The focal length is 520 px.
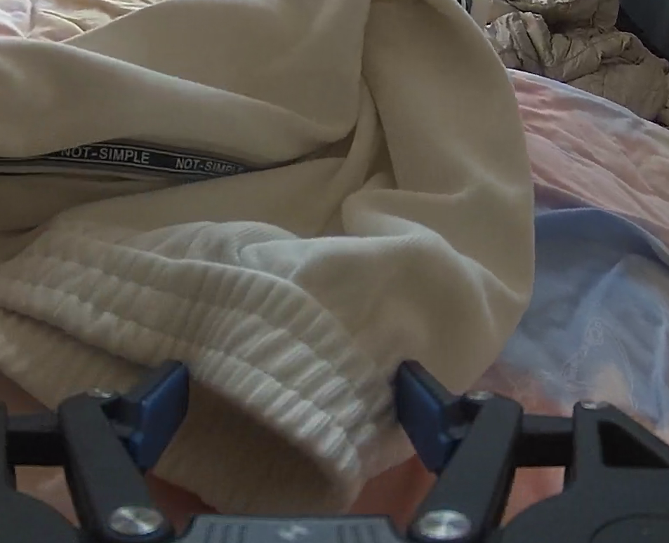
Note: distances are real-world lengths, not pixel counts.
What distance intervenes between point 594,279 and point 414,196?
0.181m

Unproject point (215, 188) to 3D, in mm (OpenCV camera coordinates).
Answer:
(-50, -35, 216)

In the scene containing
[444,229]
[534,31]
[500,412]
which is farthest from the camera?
[534,31]

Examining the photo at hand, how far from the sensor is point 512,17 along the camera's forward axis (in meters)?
1.119

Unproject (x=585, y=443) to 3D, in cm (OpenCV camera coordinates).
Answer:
(4.1, 2.8, 7.5)

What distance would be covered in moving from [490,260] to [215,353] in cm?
11.8

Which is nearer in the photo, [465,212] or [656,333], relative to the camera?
[465,212]

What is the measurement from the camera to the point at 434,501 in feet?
0.210

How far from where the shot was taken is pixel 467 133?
255 millimetres

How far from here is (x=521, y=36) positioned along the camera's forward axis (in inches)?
43.29

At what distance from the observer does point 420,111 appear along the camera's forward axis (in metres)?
0.268

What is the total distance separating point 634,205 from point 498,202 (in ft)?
1.089

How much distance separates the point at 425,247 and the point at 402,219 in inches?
2.22

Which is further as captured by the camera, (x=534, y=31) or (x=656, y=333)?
(x=534, y=31)

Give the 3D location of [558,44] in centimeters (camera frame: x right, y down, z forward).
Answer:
(55.2, -53.6, 110.0)

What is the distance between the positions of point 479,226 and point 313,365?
0.353 feet

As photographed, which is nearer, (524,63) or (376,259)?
(376,259)

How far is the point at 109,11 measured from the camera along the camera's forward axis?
0.438m

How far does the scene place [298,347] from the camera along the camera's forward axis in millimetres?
127

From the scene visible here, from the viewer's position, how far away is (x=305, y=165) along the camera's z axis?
258 mm

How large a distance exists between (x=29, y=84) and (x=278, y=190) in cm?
11.6

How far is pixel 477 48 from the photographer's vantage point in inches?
10.56

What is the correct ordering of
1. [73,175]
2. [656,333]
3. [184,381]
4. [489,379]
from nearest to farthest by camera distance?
[184,381], [73,175], [489,379], [656,333]
